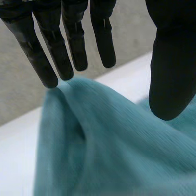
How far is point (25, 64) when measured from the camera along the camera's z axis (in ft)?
2.033

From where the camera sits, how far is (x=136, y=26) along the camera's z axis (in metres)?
0.732

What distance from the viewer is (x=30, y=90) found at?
0.650 m

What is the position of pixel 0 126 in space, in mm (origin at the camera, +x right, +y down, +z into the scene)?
(-383, 114, 635)

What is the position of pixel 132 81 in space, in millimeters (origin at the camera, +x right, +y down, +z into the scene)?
(121, -57, 553)

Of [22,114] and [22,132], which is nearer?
[22,132]

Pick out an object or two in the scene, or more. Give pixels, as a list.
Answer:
- towel (133, 155)

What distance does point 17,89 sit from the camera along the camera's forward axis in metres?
0.632

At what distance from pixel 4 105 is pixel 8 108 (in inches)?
0.68

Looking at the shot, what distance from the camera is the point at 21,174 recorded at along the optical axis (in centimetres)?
31.0

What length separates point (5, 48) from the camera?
0.585 m

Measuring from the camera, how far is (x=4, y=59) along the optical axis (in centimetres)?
59.3

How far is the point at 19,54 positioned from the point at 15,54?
0.015 m

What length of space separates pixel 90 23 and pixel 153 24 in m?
0.317

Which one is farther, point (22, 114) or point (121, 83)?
point (22, 114)

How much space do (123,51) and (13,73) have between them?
0.470m

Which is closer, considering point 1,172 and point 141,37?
point 1,172

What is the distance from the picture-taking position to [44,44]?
62.2cm
